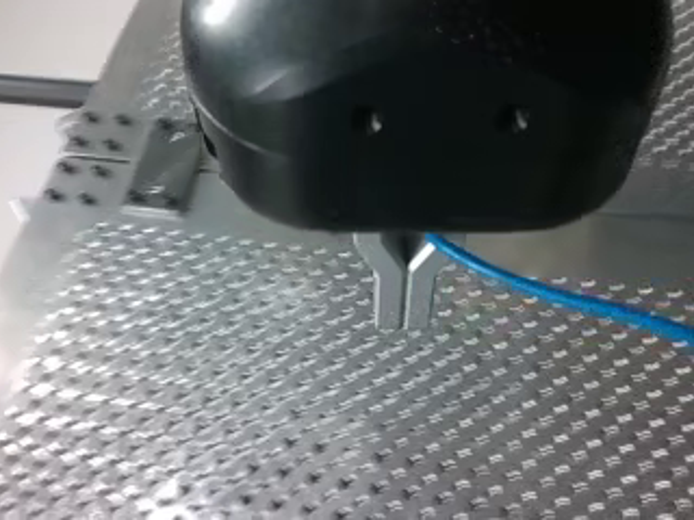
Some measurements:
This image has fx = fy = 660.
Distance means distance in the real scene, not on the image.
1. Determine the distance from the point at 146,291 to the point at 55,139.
21.9 centimeters
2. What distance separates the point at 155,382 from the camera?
45.8 centimeters
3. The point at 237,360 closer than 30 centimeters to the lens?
nope
